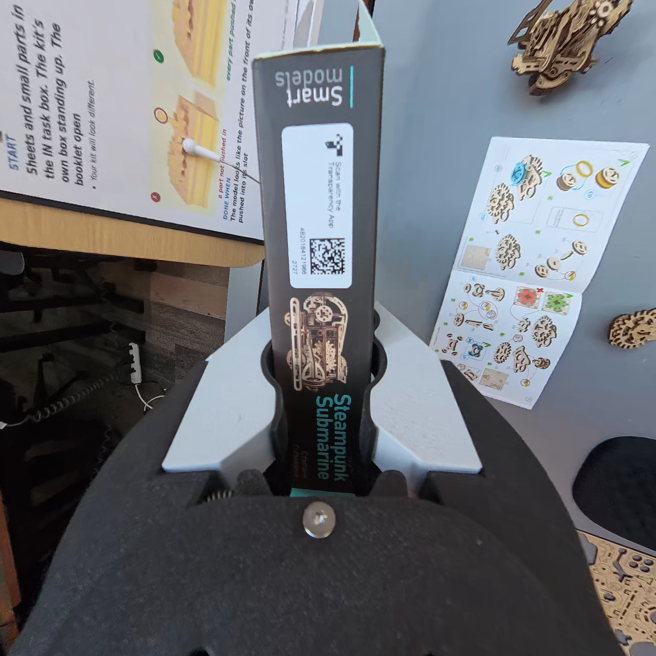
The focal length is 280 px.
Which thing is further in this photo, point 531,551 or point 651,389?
point 651,389

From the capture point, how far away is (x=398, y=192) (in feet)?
1.193

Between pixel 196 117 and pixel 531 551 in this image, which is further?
pixel 196 117

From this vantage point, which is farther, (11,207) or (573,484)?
(573,484)

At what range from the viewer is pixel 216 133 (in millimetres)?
218

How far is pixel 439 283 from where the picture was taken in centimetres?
36.7

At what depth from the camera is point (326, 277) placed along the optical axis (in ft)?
0.286

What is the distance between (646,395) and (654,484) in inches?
3.93

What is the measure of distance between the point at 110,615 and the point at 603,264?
44.5cm

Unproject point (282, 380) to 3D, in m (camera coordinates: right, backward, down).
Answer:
(-0.017, -0.100, 0.019)

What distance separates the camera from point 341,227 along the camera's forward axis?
8.2 cm

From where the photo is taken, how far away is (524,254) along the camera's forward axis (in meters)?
0.325

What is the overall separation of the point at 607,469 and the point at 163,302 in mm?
1788

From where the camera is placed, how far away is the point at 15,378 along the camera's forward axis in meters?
2.279

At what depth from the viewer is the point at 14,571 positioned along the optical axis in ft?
4.036

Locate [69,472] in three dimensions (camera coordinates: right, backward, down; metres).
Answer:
(-1.655, -1.764, 0.925)

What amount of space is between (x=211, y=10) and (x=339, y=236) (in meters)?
0.236

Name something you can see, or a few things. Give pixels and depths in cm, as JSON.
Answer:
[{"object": "wooden gear assembly", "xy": [633, 328], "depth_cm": 28.8}, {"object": "open instruction booklet", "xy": [539, 270], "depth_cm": 32.3}, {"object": "black kit box", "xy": [319, 213], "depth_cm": 8.2}]
